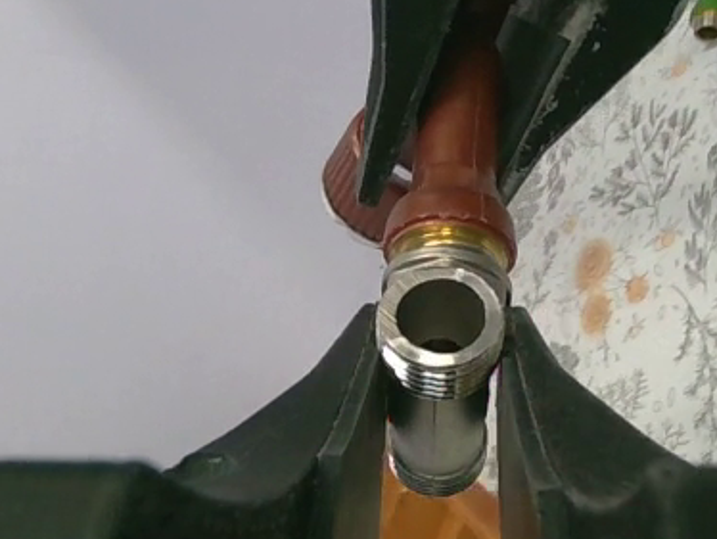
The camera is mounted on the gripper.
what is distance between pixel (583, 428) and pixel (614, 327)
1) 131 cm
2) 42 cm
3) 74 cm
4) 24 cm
2) 42 cm
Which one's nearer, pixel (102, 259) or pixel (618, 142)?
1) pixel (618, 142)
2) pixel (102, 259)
1) pixel (618, 142)
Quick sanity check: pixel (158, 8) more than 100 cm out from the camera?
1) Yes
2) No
2) No
